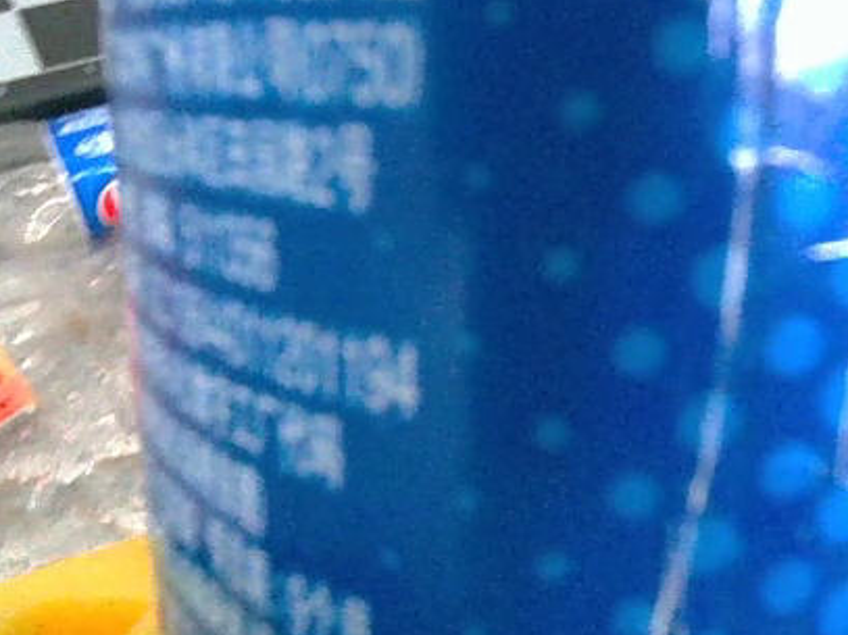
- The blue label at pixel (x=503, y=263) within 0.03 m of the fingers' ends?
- No
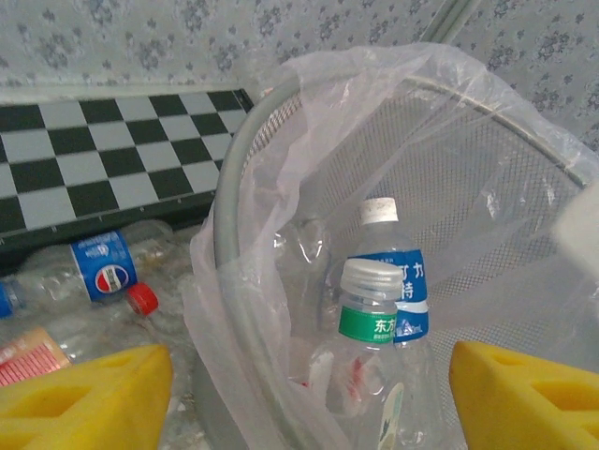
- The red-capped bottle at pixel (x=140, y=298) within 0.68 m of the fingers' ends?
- Yes
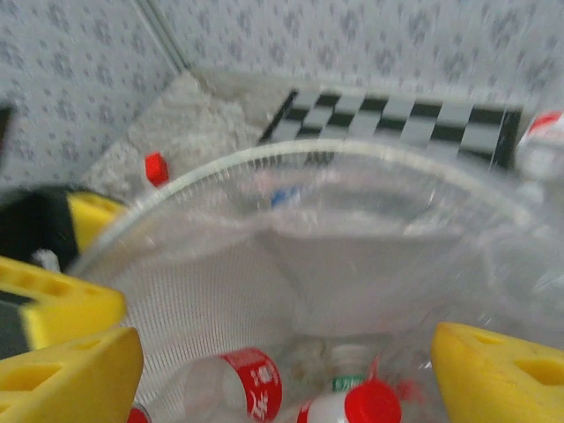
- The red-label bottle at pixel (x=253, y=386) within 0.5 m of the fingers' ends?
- Yes
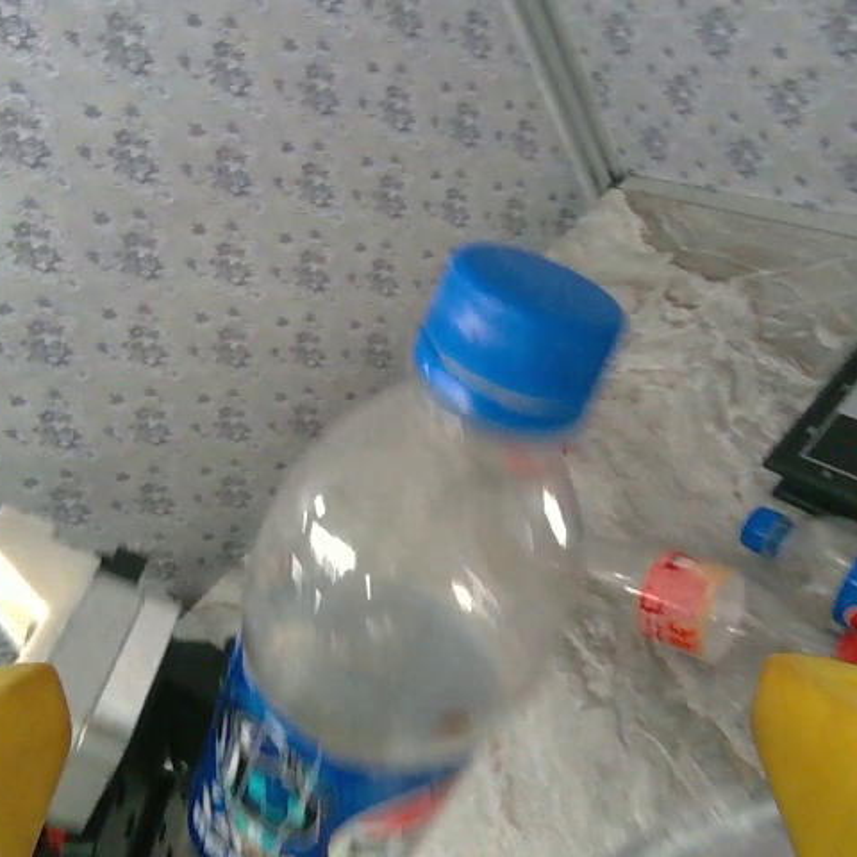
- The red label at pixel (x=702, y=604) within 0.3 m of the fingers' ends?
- No
